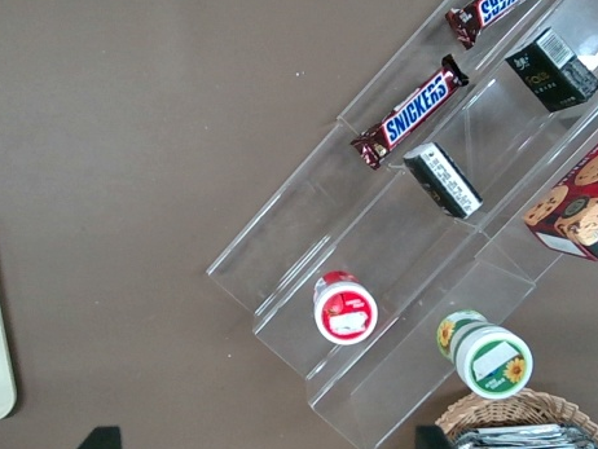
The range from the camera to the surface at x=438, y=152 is 420 millimeters.
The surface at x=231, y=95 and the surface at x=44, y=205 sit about 248 millimeters from each other.
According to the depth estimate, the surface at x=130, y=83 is 584 millimeters from the camera.
